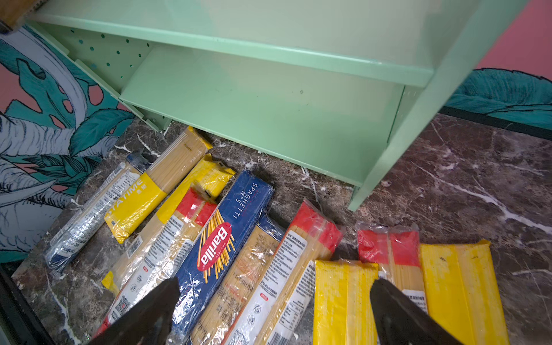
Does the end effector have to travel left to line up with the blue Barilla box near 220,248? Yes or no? yes
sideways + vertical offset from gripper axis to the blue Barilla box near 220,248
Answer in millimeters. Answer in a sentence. To center the blue Barilla box near 220,248 on the tool axis, the gripper moves 88 millimeters to the left and 165 millimeters down.
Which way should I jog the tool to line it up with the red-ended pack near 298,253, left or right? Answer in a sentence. The side of the gripper that the red-ended pack near 298,253 is on is the right.
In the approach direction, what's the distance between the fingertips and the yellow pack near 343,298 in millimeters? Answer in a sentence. Looking down the gripper's axis, the fingertips are behind the yellow pack near 343,298 by 107 millimeters.
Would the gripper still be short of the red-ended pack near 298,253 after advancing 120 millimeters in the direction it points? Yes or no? yes
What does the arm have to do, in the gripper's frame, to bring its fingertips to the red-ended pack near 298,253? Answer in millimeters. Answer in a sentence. In the end effector's own frame, reaching the red-ended pack near 298,253 takes a move of 41 millimeters to the right, 146 millimeters down and 158 millimeters forward.
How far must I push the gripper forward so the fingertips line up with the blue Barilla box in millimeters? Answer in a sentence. In the pointing direction, the distance still to close between the jaws and the blue Barilla box is 188 millimeters.
